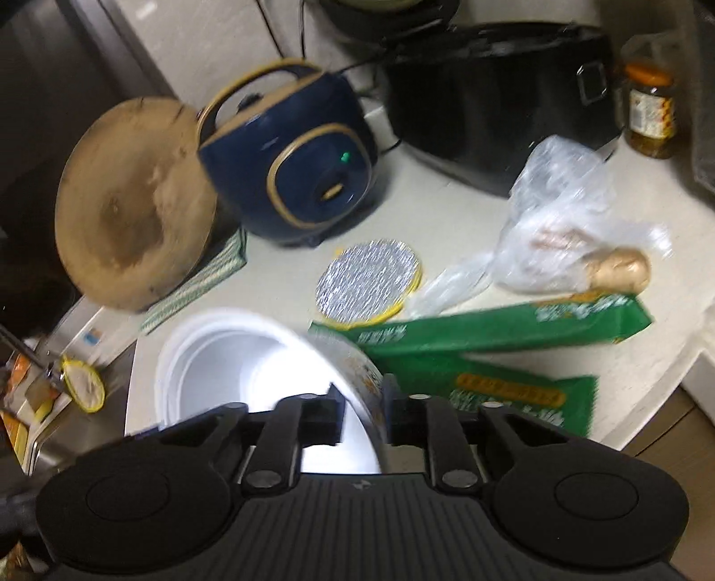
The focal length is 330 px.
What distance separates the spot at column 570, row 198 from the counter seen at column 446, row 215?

6.1 inches.

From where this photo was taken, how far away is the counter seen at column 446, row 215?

14.3 inches.

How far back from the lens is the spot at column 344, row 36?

14.6 inches.

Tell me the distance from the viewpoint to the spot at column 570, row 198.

9.0 inches.

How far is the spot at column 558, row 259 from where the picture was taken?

8.9 inches.

